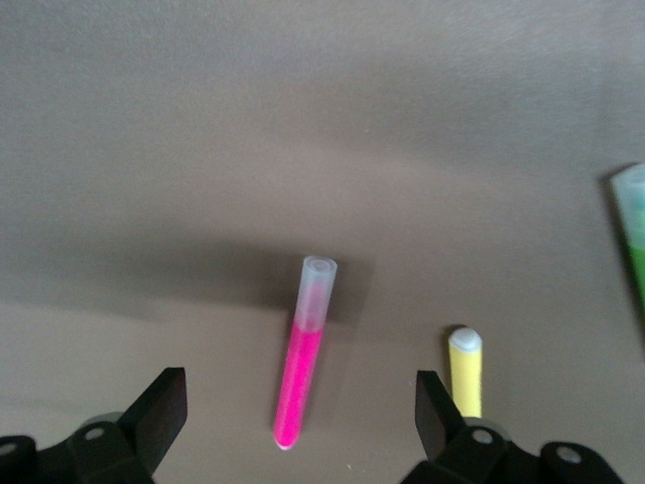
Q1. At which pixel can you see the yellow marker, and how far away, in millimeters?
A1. 467,372, 209 mm

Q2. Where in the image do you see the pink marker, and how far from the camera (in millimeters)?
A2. 300,355, 206 mm

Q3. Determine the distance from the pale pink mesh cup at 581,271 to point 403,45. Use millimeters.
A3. No pale pink mesh cup visible

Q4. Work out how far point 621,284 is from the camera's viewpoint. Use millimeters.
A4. 193

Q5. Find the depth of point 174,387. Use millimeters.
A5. 140

